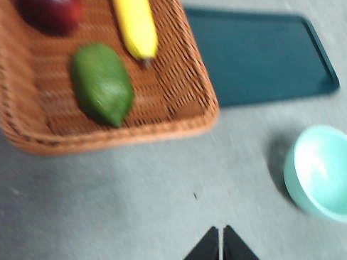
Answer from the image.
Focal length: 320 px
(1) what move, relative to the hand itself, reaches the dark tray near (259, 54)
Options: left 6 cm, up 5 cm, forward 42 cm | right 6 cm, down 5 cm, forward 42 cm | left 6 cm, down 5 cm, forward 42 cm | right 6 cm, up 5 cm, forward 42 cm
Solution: right 6 cm, up 5 cm, forward 42 cm
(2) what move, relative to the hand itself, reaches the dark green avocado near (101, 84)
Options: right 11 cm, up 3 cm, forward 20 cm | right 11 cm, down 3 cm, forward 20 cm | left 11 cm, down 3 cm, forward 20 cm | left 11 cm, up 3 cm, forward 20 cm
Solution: left 11 cm, up 3 cm, forward 20 cm
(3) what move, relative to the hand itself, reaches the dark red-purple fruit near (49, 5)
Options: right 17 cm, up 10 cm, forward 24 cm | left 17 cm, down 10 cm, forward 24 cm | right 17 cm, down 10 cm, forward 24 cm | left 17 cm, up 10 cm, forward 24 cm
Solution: left 17 cm, up 10 cm, forward 24 cm
